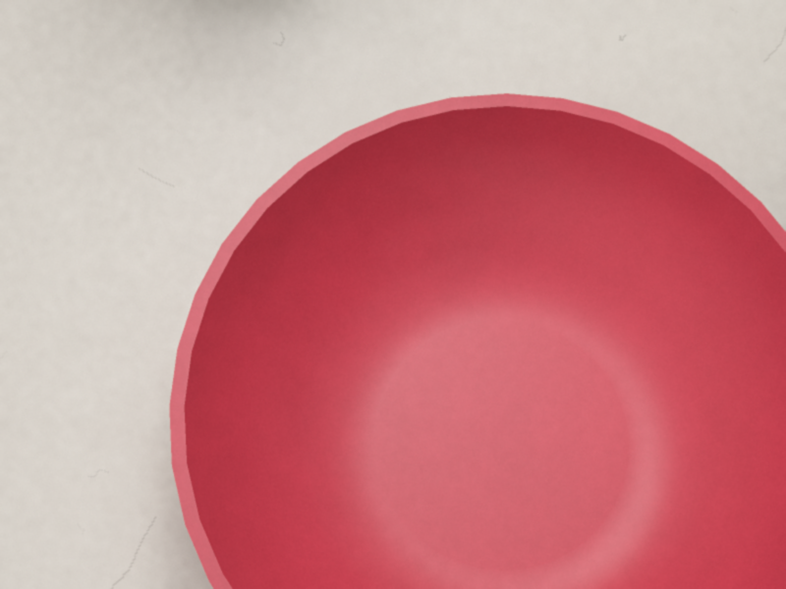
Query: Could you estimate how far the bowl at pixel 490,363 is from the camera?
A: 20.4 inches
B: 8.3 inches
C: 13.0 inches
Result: C
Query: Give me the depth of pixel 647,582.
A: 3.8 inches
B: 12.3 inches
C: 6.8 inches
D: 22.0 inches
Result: B
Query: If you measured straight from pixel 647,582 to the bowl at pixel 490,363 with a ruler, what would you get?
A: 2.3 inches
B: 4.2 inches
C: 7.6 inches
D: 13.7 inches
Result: A
